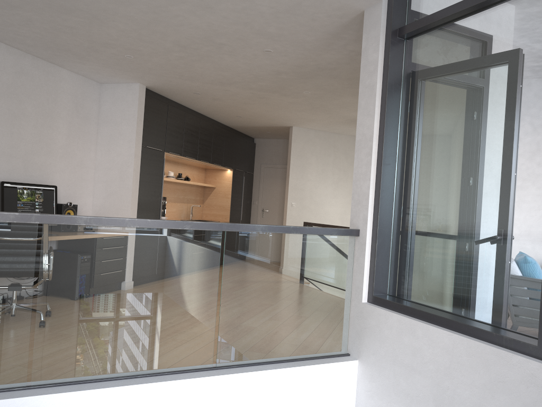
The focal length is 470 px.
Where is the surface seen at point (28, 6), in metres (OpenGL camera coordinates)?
(-1.97, 1.60, -3.80)

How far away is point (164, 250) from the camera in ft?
8.90

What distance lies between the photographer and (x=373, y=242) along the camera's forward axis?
10.7ft

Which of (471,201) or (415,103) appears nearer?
(471,201)

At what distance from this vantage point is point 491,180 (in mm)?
2596

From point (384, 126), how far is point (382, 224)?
68cm

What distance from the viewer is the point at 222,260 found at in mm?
9218

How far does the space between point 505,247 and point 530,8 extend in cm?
126

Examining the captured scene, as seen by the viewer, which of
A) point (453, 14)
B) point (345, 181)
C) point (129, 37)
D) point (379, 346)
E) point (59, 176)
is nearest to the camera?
point (453, 14)

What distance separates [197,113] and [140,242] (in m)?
5.48

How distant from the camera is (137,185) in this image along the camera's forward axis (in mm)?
6228

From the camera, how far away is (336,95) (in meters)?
6.06

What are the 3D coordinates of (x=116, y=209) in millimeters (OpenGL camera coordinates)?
(-2040, -80, -6184)

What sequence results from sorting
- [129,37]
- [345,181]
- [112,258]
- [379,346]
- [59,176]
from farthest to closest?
[345,181] > [59,176] > [129,37] > [379,346] > [112,258]

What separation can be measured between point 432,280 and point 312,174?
5.96 metres

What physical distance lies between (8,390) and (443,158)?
2738mm

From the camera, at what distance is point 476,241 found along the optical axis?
2.66 meters

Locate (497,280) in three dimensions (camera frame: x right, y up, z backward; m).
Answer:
(1.22, -0.41, -2.52)

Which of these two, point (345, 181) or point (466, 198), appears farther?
point (345, 181)

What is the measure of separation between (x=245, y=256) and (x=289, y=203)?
567cm

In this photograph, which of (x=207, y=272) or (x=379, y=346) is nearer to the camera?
(x=207, y=272)

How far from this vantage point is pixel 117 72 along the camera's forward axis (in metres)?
5.69

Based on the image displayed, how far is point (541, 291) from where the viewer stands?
85.7 inches
